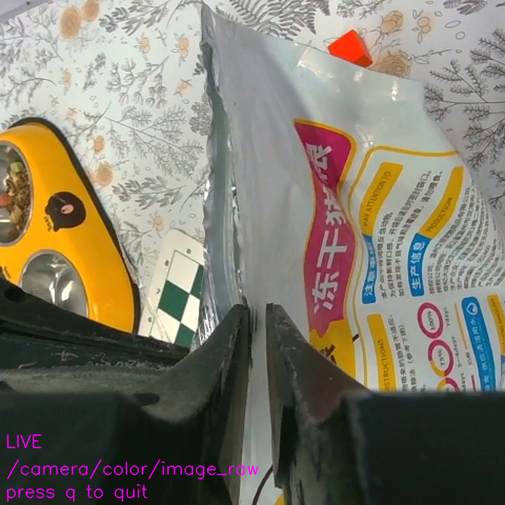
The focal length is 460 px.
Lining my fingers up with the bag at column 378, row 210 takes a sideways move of 5 cm to the right.
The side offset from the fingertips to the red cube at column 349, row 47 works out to 7 cm to the right.
